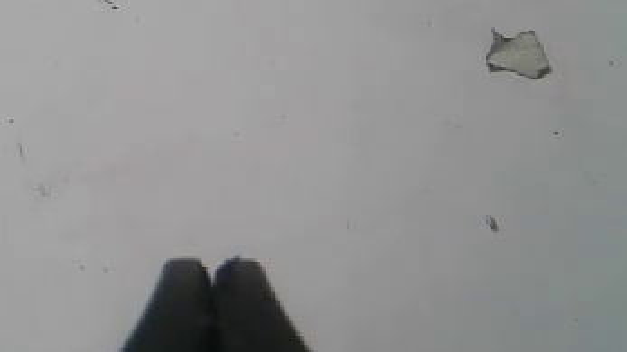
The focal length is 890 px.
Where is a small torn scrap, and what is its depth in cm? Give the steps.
Pixel: (517, 55)
Edge pixels: (488, 53), (544, 55)
Apparent size = sqrt((544 - 488)^2 + (55 - 53)^2) = 56 px
Physical size: about 1.8 cm
Depth = focal length * physical size / apparent size = 890 * 1.8 / 56 = 28.6 cm
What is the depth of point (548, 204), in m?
0.258
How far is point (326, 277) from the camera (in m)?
0.242
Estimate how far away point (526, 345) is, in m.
0.230
